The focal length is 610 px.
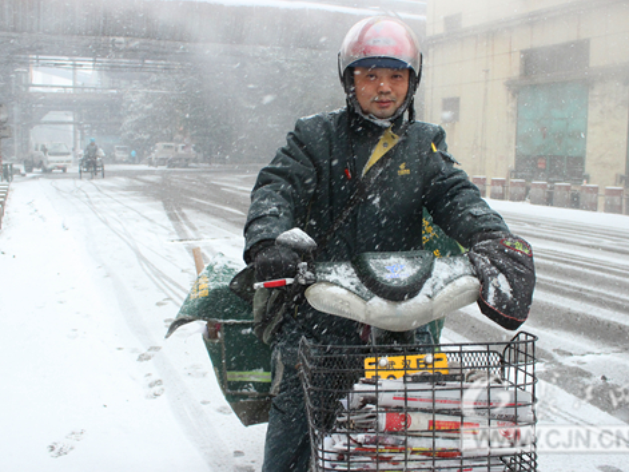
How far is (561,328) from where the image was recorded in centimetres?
550

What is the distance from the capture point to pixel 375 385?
4.63 feet

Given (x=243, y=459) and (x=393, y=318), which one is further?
(x=243, y=459)

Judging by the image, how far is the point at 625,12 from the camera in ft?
60.5

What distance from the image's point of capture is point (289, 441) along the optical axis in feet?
6.30

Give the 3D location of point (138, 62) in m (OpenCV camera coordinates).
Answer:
(-11.66, -11.48, 39.95)

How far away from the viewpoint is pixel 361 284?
1.59 metres

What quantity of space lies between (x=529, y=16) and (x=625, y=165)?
6.48 m

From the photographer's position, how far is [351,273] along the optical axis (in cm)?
162

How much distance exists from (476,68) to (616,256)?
53.8ft

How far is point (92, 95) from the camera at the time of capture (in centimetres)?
6572

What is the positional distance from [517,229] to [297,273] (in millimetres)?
11263

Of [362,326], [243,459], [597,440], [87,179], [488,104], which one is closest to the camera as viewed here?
[362,326]

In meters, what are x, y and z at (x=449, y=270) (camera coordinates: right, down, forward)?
(0.36, 0.09, 1.63)

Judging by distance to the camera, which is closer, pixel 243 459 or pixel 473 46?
pixel 243 459

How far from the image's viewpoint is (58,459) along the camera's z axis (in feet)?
9.66

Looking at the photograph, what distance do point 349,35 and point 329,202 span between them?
60 centimetres

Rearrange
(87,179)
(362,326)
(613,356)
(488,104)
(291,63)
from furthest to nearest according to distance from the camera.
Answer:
(291,63), (87,179), (488,104), (613,356), (362,326)

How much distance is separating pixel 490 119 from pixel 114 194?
1428cm

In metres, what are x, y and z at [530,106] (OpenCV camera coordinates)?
(7.79, -4.67, 21.87)

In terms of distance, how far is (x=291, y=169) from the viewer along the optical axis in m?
2.12

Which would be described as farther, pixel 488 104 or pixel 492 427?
pixel 488 104

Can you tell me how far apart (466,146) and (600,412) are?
72.7ft
